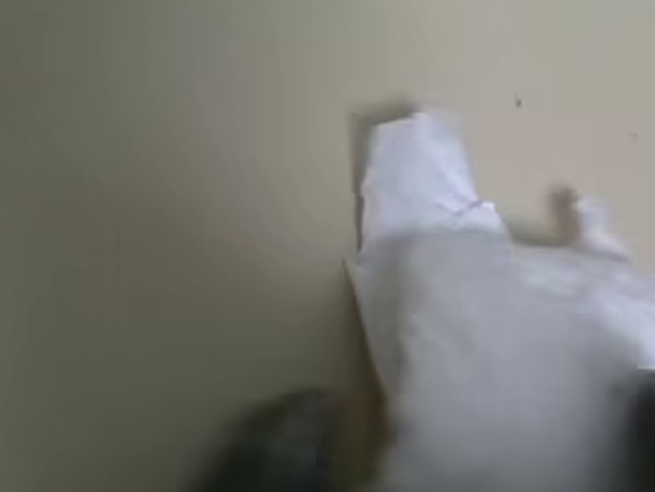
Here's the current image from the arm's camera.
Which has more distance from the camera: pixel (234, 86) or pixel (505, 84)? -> Pixel (505, 84)
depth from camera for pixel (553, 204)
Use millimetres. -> 140 millimetres
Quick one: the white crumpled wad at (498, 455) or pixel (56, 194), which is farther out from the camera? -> Pixel (56, 194)
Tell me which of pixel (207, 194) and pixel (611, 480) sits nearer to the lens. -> Pixel (611, 480)
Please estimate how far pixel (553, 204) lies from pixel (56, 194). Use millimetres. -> 69 millimetres
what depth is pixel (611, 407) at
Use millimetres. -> 90 millimetres
